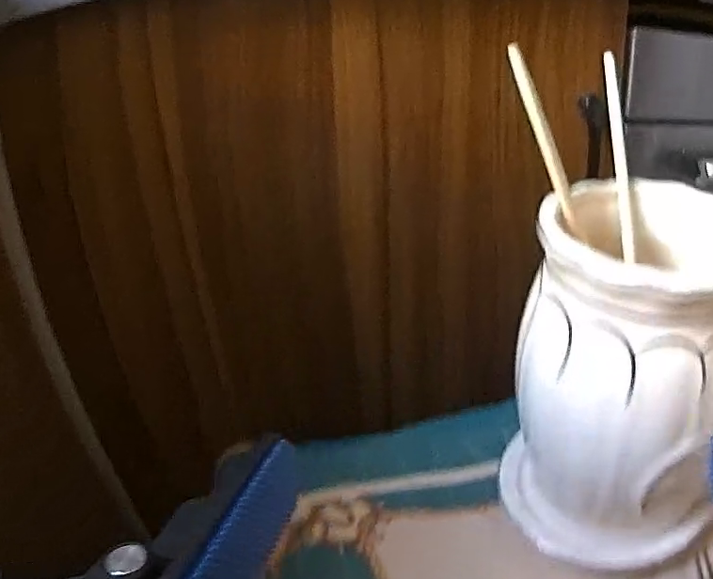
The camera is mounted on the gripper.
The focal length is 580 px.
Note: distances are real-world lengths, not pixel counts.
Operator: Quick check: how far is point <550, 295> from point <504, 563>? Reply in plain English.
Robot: Point <550, 295> and point <504, 563> are 12.8 centimeters apart.
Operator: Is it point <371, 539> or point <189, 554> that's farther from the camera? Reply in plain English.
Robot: Of point <371, 539> and point <189, 554>, the more distant from the viewpoint is point <371, 539>.
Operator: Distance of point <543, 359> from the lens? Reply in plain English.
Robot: In camera coordinates, point <543, 359> has a depth of 18.7 centimeters.
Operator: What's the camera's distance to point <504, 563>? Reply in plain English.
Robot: Point <504, 563> has a depth from the camera of 23.0 centimeters.
